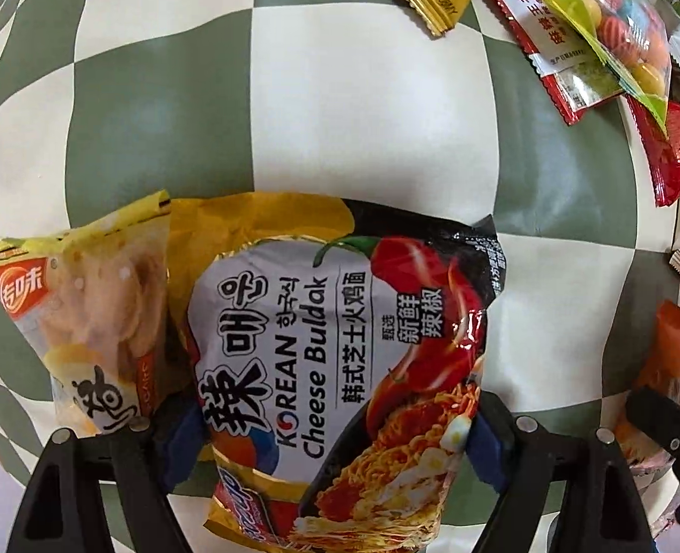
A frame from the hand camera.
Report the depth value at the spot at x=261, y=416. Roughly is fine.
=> 3 inches
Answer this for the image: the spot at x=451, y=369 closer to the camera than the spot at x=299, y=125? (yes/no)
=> yes
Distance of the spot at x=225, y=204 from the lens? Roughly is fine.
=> 4 inches
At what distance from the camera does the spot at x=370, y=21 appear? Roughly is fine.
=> 4 inches
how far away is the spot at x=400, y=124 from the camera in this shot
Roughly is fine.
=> 4 inches
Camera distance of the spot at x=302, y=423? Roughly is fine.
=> 3 inches
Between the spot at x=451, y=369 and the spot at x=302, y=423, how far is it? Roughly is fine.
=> 2 inches
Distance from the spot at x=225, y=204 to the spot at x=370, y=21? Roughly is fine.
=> 4 inches
